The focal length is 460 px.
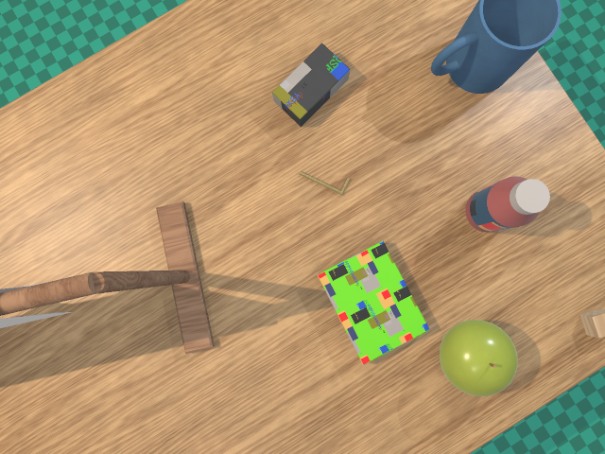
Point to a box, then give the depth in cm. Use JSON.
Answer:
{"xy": [372, 303], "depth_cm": 47.6}

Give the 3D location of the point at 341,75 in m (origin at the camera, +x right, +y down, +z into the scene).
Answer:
(0.042, -0.163, 0.491)

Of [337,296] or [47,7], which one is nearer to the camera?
[337,296]

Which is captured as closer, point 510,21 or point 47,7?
point 510,21

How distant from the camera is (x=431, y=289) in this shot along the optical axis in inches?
19.59

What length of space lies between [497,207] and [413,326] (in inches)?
5.80

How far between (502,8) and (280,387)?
0.46 m

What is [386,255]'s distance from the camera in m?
0.48

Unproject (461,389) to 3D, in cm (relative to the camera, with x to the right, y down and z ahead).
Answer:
(15.5, 15.8, 44.2)

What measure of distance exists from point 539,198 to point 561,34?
3.924ft

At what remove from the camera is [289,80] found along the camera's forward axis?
1.614 ft

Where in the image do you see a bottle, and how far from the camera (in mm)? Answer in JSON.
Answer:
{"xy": [507, 204], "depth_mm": 414}

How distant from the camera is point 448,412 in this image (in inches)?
19.12

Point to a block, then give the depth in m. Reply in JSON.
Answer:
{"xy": [599, 323], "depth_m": 0.468}

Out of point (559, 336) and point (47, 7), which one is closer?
point (559, 336)

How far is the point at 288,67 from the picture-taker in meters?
0.52

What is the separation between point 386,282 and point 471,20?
0.27 m

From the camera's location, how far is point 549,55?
1.31 m

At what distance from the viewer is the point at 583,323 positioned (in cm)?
48.8

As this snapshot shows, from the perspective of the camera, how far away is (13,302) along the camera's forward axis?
28.7 centimetres

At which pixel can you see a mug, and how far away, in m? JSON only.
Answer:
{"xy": [489, 52], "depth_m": 0.431}
